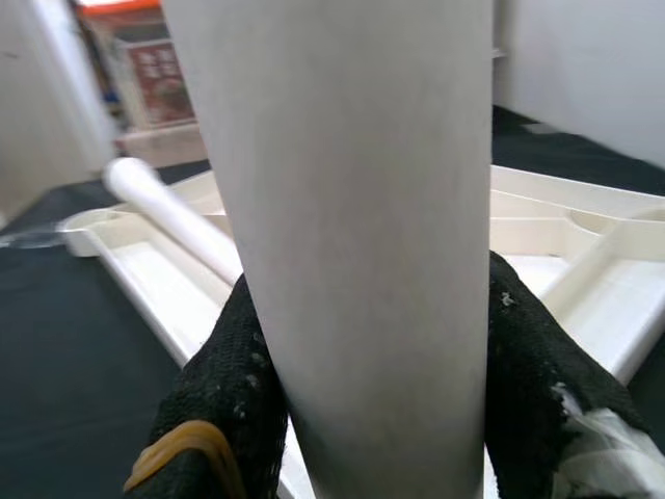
Operator: Figure out the depth difference between pixel (x=153, y=52) and the closer pixel (x=501, y=317)
Robot: 87.3cm
Operator: what depth is pixel (x=274, y=386) at
Robot: 6.5cm
Operator: the camera and pixel (x=633, y=279) more than 40cm apart? Write 1 for yes and 0 for no.
Robot: 0
Operator: In three-dimensional space, how far apart are pixel (x=286, y=262) and pixel (x=274, y=386)?
Robot: 2.2cm
